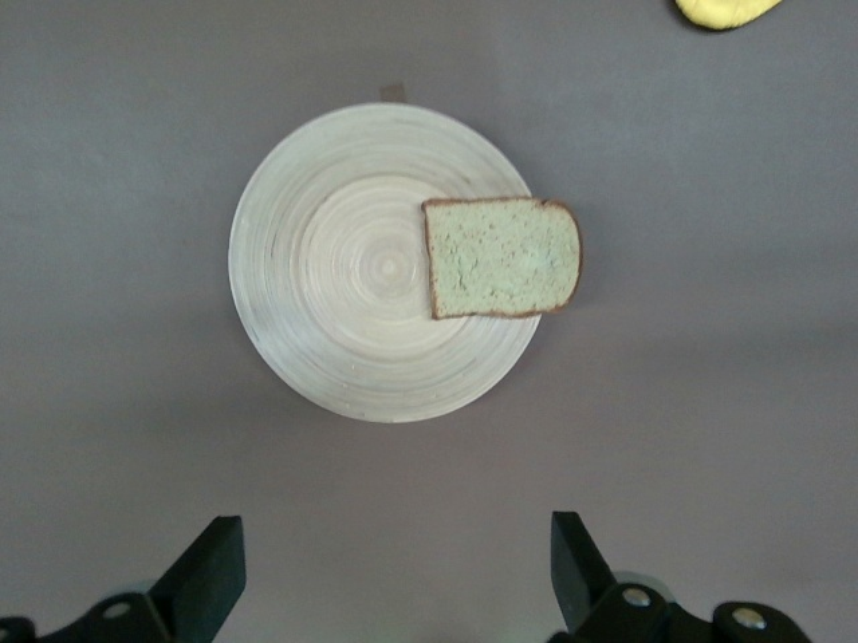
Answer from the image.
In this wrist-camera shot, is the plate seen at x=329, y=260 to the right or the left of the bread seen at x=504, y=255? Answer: left
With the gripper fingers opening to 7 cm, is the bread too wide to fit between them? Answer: yes
